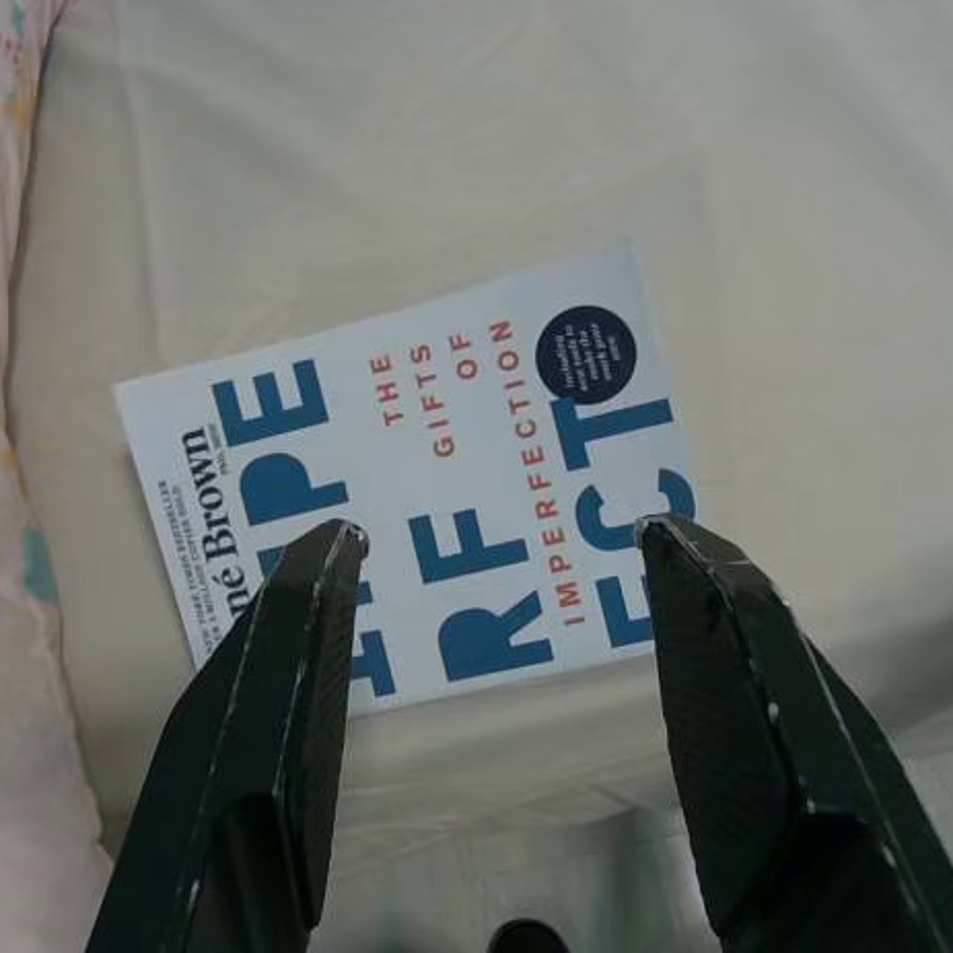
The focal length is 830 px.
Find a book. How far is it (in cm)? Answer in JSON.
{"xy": [488, 427], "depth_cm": 31.4}
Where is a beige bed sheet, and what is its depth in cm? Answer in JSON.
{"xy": [840, 159], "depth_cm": 37.6}
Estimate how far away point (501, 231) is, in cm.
39.1
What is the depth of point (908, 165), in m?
0.37
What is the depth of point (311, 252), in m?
0.41
